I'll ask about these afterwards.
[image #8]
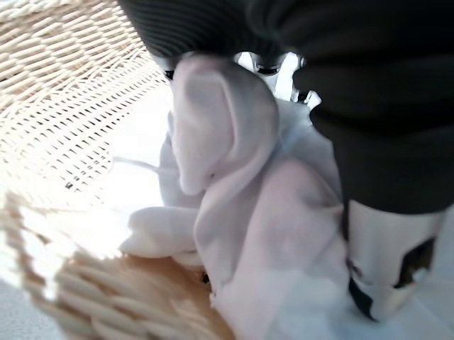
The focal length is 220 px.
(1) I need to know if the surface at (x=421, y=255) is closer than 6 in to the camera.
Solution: yes
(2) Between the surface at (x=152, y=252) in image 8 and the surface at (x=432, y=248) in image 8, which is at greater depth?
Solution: the surface at (x=152, y=252) in image 8
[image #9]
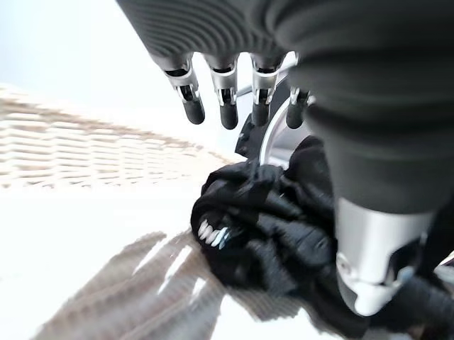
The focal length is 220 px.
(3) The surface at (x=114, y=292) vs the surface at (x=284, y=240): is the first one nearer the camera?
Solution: yes
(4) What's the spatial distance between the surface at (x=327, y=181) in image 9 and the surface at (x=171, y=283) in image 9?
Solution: about 4.5 in
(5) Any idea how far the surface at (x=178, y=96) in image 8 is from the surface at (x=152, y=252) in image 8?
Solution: about 2.8 in
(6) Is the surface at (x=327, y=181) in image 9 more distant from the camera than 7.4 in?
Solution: no
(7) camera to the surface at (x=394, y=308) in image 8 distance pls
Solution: about 3.5 in
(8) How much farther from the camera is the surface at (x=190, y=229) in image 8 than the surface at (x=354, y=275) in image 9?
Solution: 1.0 in
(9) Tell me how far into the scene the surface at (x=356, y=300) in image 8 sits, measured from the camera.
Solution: about 3.6 in
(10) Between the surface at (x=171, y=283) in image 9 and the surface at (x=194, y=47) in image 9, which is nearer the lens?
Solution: the surface at (x=194, y=47) in image 9
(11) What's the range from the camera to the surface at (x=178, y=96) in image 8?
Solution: about 3.2 in
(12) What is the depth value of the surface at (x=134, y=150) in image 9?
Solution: about 9.1 in
